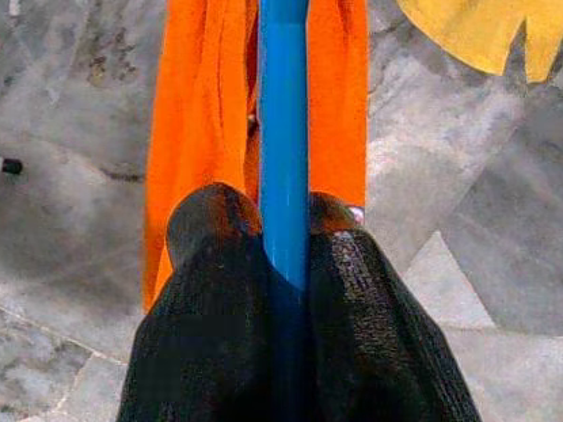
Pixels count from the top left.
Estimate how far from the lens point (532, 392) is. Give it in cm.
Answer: 77.7cm
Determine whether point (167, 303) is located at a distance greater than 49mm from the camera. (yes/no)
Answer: yes
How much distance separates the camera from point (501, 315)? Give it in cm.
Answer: 82.6cm
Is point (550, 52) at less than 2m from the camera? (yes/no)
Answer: yes
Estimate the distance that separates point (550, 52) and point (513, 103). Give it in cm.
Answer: 19.1cm
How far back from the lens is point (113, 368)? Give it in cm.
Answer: 74.1cm
